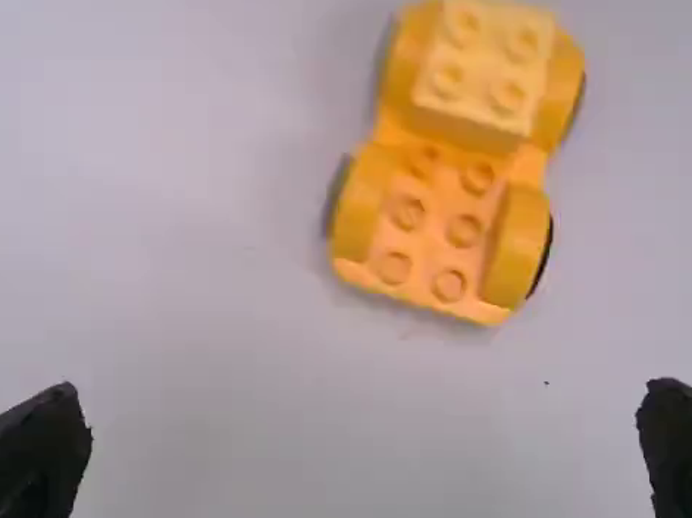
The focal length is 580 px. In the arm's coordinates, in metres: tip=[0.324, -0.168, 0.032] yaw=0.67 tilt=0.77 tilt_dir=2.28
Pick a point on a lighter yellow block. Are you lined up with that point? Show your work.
Lighter yellow block: pixel (485, 66)
Spot straight below the gripper: (377, 404)
Gap right in the image ~ 0.031 m
Gap up in the image ~ 0.084 m
Image right, in the arm's axes = (cos(yaw), sin(yaw)) = (cos(0.67), sin(0.67)) = (0.784, 0.621)
Image up, in the arm's axes = (-sin(yaw), cos(yaw)) = (-0.621, 0.784)
Move = gap right * image right + gap up * image up = 0.031 * (0.784, 0.621) + 0.084 * (-0.621, 0.784) = (-0.028, 0.085) m
Goal = tip + move = (0.324, -0.168) + (-0.028, 0.085) = (0.296, -0.083) m
Length of the move = sqrt((-0.028)**2 + 0.085**2) = 0.089 m
Lined up (within 0.02 m)? 0.089 >= 0.02, so no
